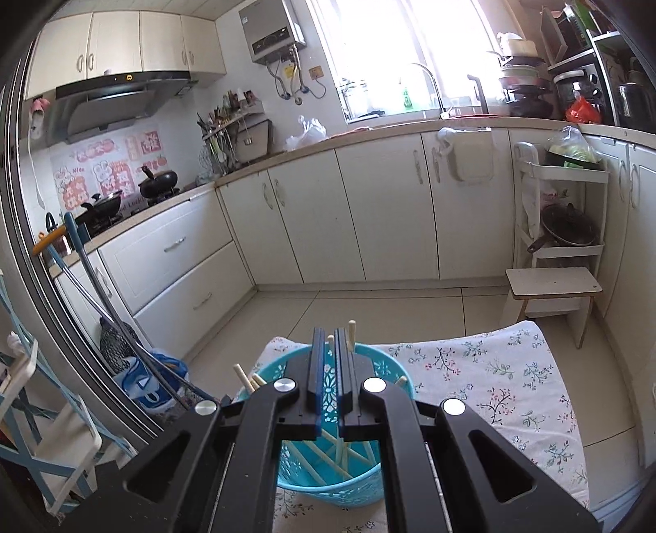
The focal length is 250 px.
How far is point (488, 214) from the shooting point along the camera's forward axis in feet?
2.848

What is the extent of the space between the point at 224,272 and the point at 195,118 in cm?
134.6

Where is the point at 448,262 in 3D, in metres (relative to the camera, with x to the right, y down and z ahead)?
(0.540, -0.055, 1.060)

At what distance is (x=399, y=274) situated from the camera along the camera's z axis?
1.197 meters

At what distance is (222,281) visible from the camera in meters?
1.345

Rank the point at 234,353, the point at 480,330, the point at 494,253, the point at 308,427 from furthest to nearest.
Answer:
1. the point at 234,353
2. the point at 494,253
3. the point at 480,330
4. the point at 308,427

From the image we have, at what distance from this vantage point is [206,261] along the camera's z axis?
1248 millimetres

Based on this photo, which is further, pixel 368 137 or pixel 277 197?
pixel 277 197

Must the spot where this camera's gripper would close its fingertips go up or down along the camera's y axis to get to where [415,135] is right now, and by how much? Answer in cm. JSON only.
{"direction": "up", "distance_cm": 57.8}

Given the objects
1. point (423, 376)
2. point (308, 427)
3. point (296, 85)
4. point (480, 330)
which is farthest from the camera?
point (296, 85)

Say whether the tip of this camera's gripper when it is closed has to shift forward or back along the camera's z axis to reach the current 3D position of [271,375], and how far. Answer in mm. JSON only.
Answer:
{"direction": "forward", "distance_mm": 71}

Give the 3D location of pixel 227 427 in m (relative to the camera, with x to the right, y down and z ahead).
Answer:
(-0.032, 0.047, 0.063)

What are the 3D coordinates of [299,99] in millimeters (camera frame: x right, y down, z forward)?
(-195, -1153, 1360)

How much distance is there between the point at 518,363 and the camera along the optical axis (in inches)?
10.54

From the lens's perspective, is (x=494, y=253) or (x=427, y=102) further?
(x=427, y=102)

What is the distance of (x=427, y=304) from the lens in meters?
1.101

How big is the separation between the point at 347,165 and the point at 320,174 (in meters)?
0.135

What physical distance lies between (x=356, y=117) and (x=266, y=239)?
945 mm

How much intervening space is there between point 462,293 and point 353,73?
56.44 inches

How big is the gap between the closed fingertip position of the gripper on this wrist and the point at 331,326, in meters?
1.052

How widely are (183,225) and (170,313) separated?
0.439 meters

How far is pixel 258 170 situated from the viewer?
45.59 inches

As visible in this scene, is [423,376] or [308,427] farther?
[423,376]

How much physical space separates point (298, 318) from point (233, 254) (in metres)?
0.558

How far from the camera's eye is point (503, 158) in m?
0.731

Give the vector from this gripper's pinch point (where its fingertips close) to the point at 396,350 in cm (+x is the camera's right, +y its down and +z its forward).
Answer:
(10.4, 8.4, 24.8)

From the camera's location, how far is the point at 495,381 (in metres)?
0.265
